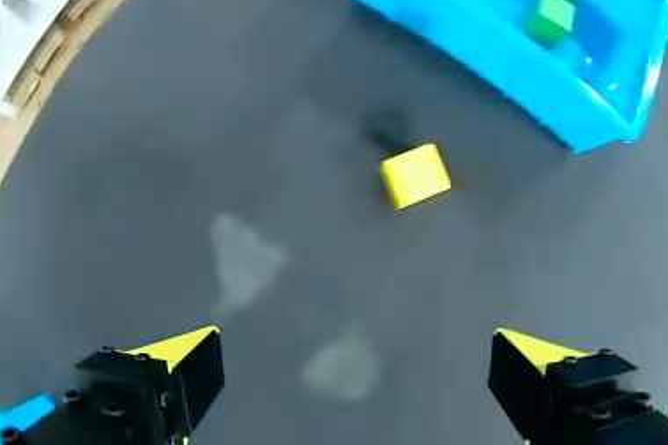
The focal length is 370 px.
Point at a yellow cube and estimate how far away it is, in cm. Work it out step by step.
Location: (414, 173)
Edge pixels: (388, 186), (443, 164)
Apparent size = sqrt((443 - 388)**2 + (186 - 164)**2) = 59 px
True size ~ 3.7 cm
Distance from the camera = focal length * true size / apparent size = 370 * 3.7 / 59 = 23.2 cm
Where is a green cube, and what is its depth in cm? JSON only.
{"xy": [552, 22], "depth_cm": 22.8}
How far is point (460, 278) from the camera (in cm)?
24.4
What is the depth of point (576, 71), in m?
0.258
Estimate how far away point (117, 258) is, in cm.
24.0
